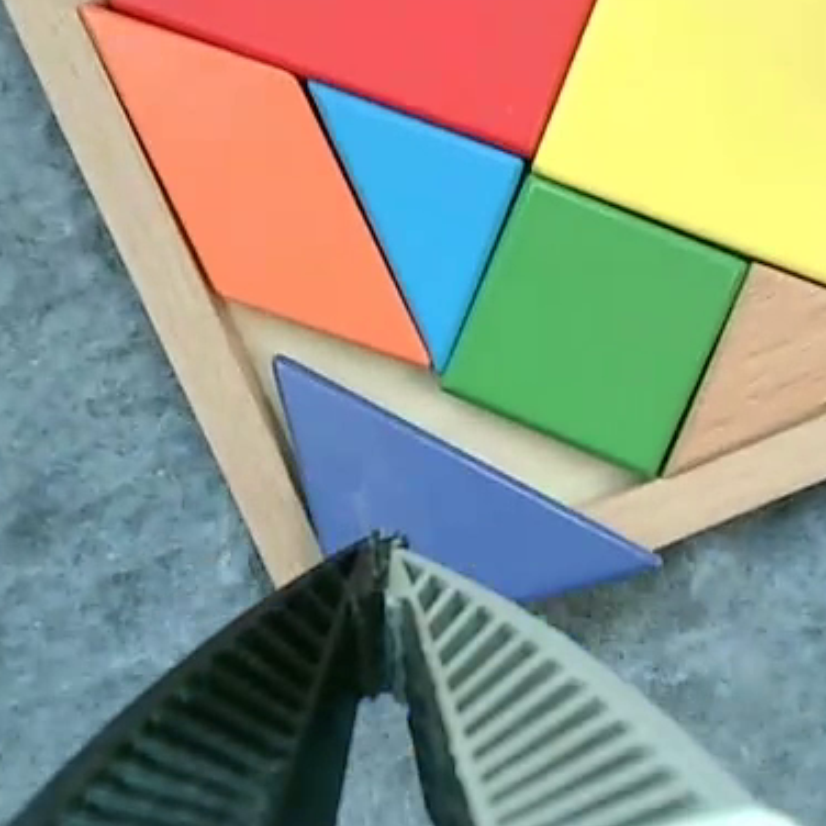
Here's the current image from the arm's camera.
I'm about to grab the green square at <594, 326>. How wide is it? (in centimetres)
Approximately 3.5 cm.
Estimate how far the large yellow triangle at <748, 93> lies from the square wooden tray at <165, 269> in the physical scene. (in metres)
~0.090 m
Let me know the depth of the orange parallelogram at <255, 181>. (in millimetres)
The orange parallelogram at <255, 181> sits about 150 mm away.
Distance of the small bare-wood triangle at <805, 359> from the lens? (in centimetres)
14.5 cm from the camera.
